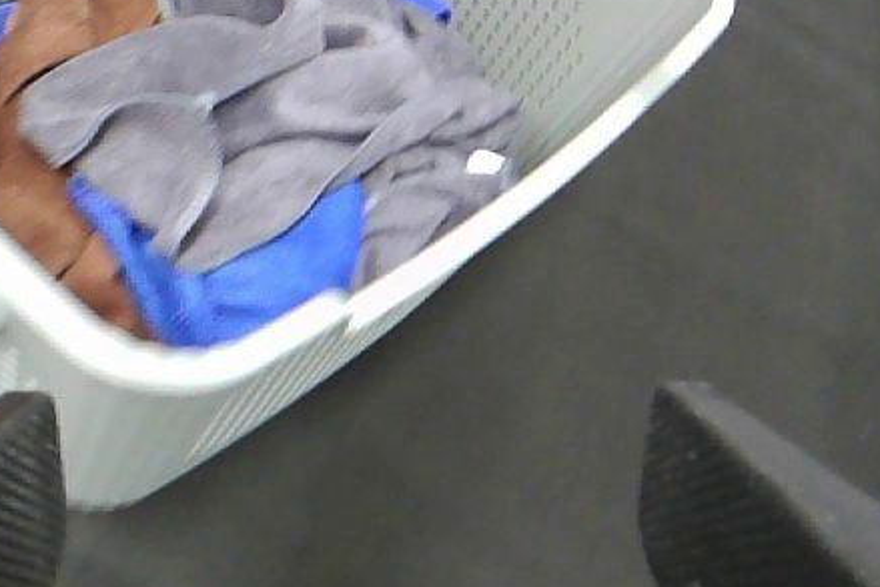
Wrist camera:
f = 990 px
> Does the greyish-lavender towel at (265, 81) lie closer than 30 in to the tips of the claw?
yes
